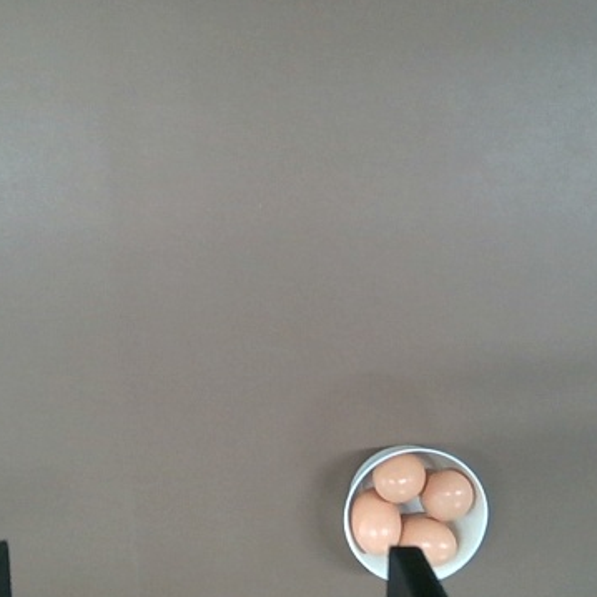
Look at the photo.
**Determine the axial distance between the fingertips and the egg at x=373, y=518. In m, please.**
0.346 metres

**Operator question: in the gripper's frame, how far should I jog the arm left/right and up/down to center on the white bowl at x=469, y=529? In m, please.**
right by 0.200 metres, down by 0.152 metres

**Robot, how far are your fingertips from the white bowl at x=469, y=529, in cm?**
43.3 centimetres

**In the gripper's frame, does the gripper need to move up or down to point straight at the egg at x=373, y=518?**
down

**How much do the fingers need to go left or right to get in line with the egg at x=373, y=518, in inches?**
right by 4.6 inches

